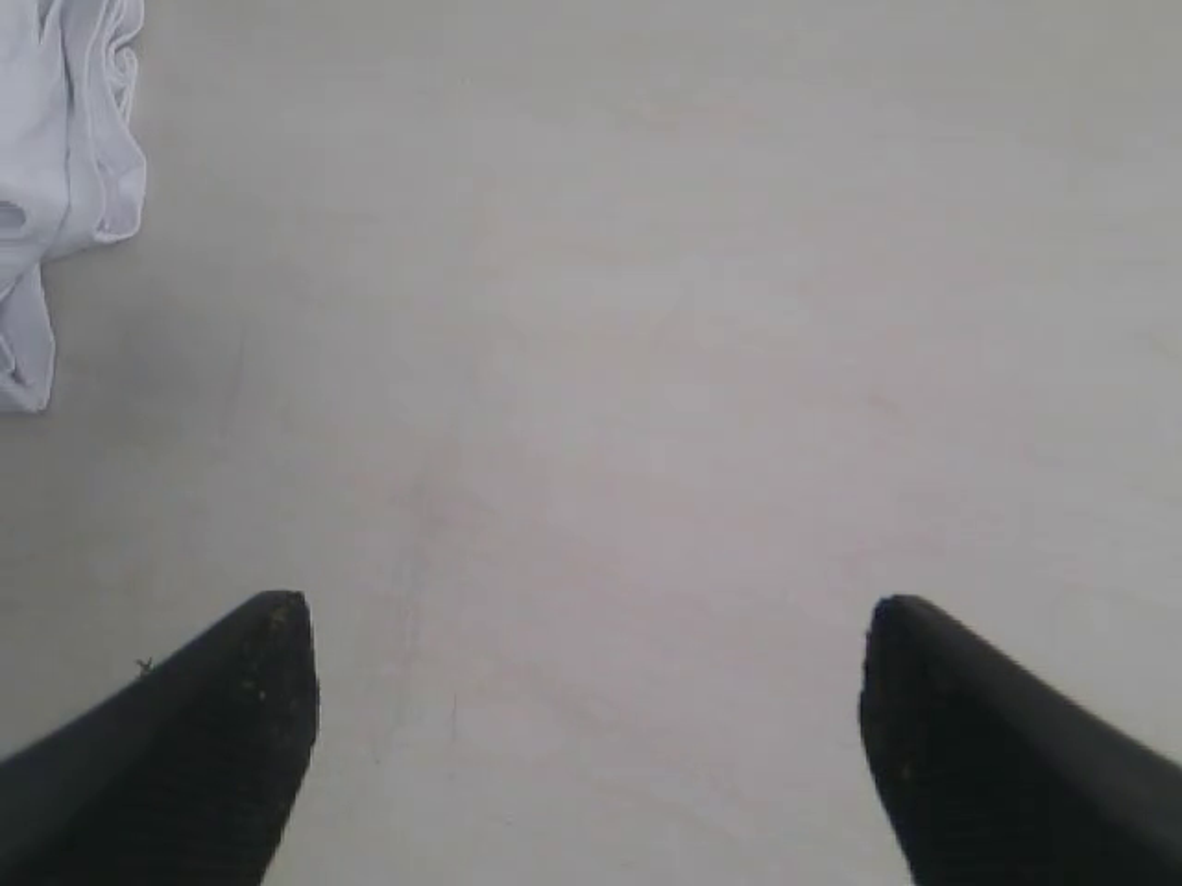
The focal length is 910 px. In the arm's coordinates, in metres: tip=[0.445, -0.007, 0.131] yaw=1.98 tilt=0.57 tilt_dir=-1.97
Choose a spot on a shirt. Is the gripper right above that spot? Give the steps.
Shirt: at (56, 167)
Going straight down, the gripper lands at: (796, 547)
Gap right in the picture: about -0.290 m
Gap up in the picture: about 0.136 m
Picture right, in the arm's axes = (cos(yaw), sin(yaw)) = (cos(1.98), sin(1.98)) = (-0.398, 0.917)
Picture up, in the arm's axes = (-sin(yaw), cos(yaw)) = (-0.917, -0.398)
Move = gap right * picture right + gap up * picture up = -0.290 * (-0.398, 0.917) + 0.136 * (-0.917, -0.398) = (-0.009, -0.320) m
New position = tip + move = (0.445, -0.007) + (-0.009, -0.320) = (0.436, -0.327) m
Distance to move = sqrt((-0.009)^2 + (-0.320)^2) = 0.320 m
Lined up (within 0.02 m)? 0.320 >= 0.02, so no
